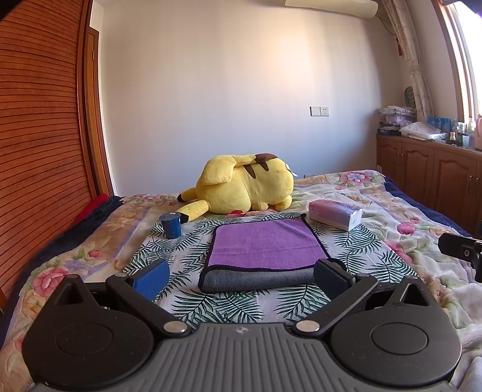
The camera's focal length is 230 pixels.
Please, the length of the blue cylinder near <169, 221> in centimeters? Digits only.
8.0
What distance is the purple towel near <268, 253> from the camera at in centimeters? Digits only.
53.3
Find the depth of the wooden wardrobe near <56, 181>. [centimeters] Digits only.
62.2
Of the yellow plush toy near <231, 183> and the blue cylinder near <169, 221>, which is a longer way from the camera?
yellow plush toy
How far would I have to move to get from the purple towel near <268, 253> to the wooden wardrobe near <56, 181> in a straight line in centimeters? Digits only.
80.1
